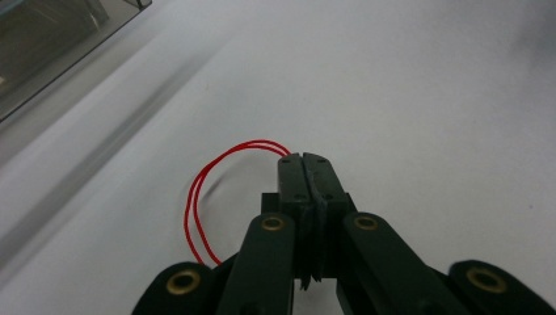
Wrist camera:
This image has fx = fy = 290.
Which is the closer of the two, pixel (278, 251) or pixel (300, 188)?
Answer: Pixel (278, 251)
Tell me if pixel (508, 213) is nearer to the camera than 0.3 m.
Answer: Yes
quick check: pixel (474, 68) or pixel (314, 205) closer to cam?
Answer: Pixel (314, 205)
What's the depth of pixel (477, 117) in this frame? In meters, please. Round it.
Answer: 0.15 m
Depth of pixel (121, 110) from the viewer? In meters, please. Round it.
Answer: 0.15 m
